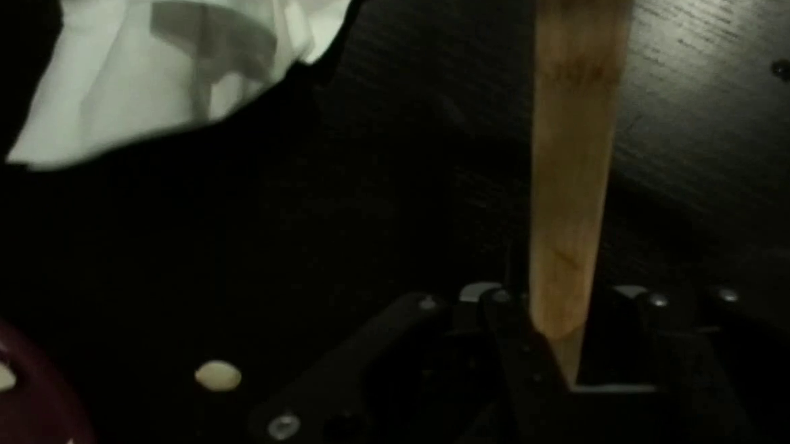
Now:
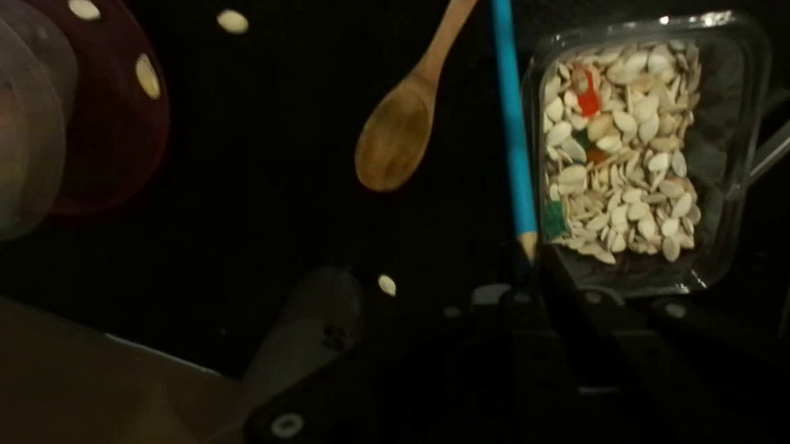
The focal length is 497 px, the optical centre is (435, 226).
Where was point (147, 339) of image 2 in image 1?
out of view
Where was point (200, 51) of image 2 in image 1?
[165, 415]
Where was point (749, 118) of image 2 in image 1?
out of view
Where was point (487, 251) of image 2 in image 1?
out of view
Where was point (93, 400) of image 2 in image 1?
out of view
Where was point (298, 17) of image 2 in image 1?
[318, 357]
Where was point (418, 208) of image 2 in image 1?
out of view
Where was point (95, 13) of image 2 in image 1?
[9, 377]
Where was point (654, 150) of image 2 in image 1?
out of view
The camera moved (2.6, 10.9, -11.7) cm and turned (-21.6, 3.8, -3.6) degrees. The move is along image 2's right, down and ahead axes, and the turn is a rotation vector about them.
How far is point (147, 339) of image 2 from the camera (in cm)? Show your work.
Match in image 1: out of view, so can't triangulate
Depth ~ 45.6 cm
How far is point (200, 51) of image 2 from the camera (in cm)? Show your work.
Match in image 1: (165, 415)
Lens distortion: small
With the camera's turn undone = (165, 415) rotated by (21.6, -3.8, 3.6) degrees = (133, 205)
Disparity in y = 205 - 51 = 154 px
Pixels from centre = 205 - 226 = -21 px
Depth = (focal length * move down - pixels from centre * move ahead) / disparity = (497 * 10.9 - (-21) * (-11.7)) / 154 = (5417.3 - 245.7) / 154 = 5171.6 / 154 = 33.6 cm
